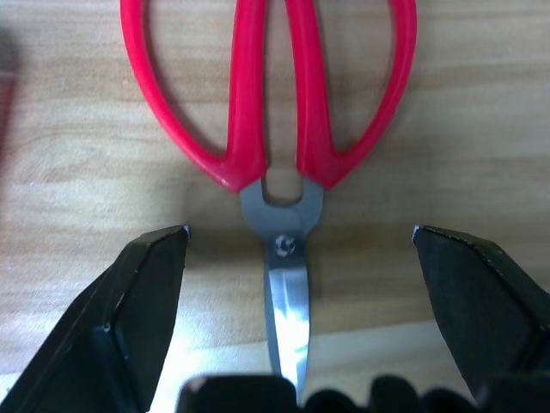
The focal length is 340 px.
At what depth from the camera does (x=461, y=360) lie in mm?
80

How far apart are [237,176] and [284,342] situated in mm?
54

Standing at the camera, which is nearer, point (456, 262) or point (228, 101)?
point (456, 262)

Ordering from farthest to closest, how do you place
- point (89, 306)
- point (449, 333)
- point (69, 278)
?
point (69, 278)
point (449, 333)
point (89, 306)

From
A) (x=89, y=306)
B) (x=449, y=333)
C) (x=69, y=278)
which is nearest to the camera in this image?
(x=89, y=306)

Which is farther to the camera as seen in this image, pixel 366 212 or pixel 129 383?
pixel 366 212

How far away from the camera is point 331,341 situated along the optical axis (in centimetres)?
11.5

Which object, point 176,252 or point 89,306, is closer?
point 89,306

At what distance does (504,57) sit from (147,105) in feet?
0.41

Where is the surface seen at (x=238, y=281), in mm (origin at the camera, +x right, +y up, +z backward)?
(-12, -24, -111)

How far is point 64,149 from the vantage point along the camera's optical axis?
10.6 centimetres

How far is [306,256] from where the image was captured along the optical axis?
4.38 inches

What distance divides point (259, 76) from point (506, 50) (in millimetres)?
91

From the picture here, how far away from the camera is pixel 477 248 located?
77mm

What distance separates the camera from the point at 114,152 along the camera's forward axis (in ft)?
0.35

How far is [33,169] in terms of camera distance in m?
0.10

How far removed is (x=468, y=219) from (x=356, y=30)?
77mm

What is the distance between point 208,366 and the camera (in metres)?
0.11

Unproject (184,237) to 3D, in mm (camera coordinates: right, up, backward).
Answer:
(-27, -9, -101)

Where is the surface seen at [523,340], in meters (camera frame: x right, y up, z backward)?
(0.046, -0.025, -0.062)

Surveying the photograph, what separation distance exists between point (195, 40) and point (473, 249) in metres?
0.10

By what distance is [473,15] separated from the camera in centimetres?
11.9

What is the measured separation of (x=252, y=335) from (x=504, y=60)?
0.13 metres
